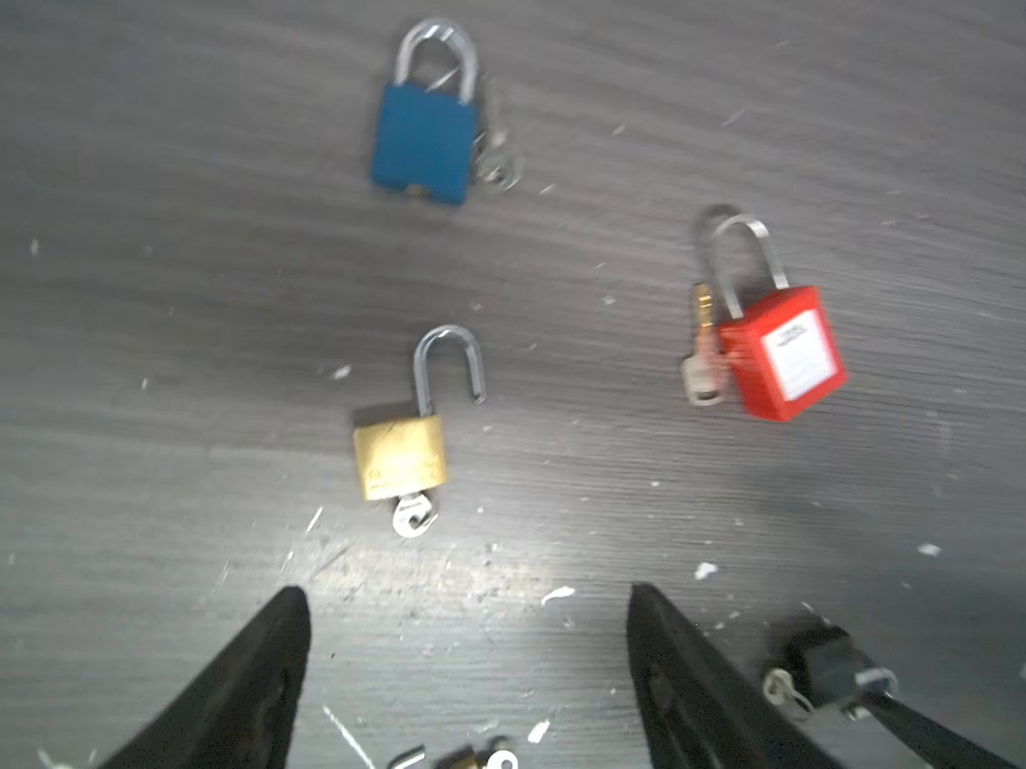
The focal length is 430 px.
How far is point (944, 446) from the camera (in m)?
0.23
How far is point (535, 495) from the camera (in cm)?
19.3
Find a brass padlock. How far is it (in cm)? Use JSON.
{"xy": [402, 457], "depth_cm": 17.2}
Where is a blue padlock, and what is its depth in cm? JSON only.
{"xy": [428, 121], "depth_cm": 16.4}
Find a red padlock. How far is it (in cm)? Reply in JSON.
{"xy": [778, 340], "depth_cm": 18.8}
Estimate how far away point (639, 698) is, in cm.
8.7
